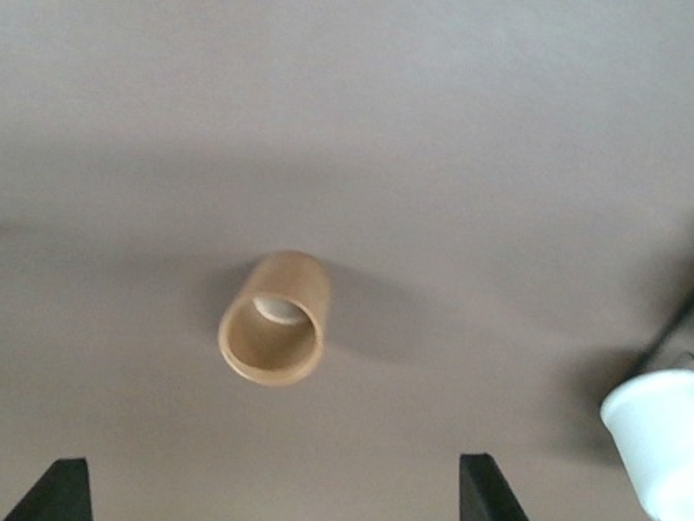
distance from the spot at (420, 426) to the spot at (70, 468) (metres)?
0.540
Is the spot at (70, 468) more than 0.07 metres from where the picture was taken?
yep
Estimate the true distance between the spot at (111, 78) and the spot at (691, 340). Measure in metres.
0.593
Give the depth of the spot at (111, 78) relative to the camera. Measure in metres.
0.571
Give the depth of the spot at (487, 36) relative to the camera. Measure in metres.
0.540
